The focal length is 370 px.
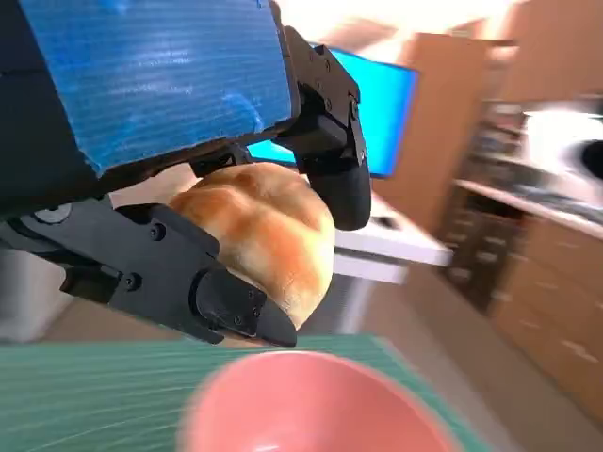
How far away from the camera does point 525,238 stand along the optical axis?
221.0cm

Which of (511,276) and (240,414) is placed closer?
(240,414)

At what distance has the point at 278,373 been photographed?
32.7cm

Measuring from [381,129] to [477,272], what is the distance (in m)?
1.893

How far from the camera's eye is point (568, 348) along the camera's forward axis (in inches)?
72.06

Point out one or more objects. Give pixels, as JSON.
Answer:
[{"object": "roll", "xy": [265, 236]}]

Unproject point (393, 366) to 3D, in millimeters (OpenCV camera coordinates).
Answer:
(135, 201, 534)

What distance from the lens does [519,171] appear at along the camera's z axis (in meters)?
2.470

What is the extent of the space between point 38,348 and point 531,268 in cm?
237.1

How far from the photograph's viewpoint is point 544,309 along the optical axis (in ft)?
6.549

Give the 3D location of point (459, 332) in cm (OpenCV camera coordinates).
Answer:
(91.3, 60.1, 211.1)

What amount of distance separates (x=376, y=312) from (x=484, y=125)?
1484mm

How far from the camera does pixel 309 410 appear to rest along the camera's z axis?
0.338 meters

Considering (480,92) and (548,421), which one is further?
(480,92)

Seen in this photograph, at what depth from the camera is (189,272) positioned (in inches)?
3.58

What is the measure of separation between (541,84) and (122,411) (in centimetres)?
262.6

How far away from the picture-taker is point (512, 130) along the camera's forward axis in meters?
2.481

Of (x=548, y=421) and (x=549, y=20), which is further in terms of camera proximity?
(x=549, y=20)
